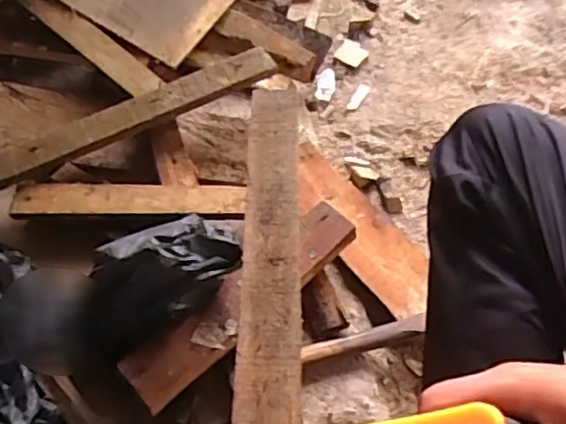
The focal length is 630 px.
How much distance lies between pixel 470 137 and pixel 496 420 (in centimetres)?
37.2

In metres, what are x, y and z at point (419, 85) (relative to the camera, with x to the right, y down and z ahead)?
(0.218, -0.202, 1.014)

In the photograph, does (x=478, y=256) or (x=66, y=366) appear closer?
(x=478, y=256)

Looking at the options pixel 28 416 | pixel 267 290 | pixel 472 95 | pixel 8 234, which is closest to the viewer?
pixel 267 290

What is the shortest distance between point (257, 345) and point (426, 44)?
76.6cm

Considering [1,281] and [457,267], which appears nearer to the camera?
[457,267]

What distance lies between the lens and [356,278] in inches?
30.18

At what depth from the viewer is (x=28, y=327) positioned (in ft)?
2.104

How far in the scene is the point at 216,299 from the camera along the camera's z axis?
0.692 meters

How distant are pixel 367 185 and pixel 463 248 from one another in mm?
339

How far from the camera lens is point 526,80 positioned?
1.036 meters

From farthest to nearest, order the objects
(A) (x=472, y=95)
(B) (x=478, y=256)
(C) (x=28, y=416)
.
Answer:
1. (A) (x=472, y=95)
2. (C) (x=28, y=416)
3. (B) (x=478, y=256)

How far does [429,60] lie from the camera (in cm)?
104.5

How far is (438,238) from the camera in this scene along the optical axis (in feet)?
1.873

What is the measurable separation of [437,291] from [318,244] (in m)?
0.204

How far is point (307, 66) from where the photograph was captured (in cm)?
97.2

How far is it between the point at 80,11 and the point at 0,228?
339 millimetres

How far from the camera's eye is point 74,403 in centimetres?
64.2

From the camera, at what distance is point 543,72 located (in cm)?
104.8

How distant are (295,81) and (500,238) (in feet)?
1.654

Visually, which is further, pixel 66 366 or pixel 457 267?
pixel 66 366

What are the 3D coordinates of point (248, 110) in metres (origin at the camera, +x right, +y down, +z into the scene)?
(-0.051, -0.148, 0.919)

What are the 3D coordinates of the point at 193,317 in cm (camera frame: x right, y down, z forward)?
(-9.8, 11.5, 67.8)
